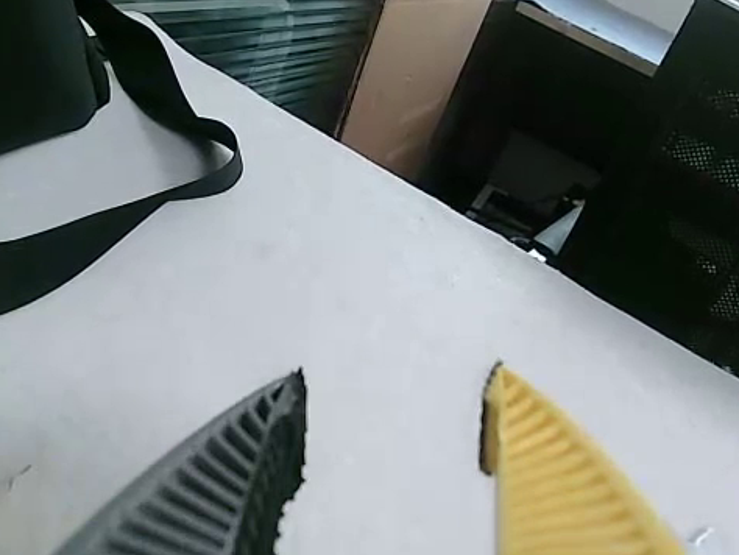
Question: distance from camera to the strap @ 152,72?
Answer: I'd estimate 46.0 centimeters.

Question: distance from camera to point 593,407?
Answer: I'd estimate 37.7 centimeters.

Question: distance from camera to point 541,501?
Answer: I'd estimate 10.1 centimeters.

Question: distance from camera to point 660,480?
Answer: I'd estimate 34.9 centimeters.

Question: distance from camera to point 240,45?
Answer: I'd estimate 91.6 centimeters.

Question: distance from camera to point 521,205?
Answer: I'd estimate 193.3 centimeters.

